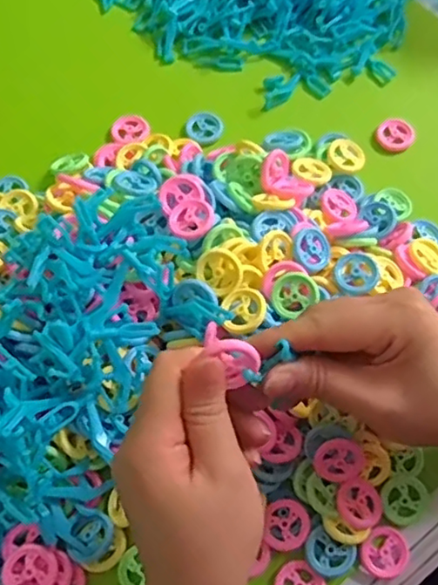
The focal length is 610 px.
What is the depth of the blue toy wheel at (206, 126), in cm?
49.6
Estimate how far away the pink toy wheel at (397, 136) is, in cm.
49.3
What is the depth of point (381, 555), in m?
0.36
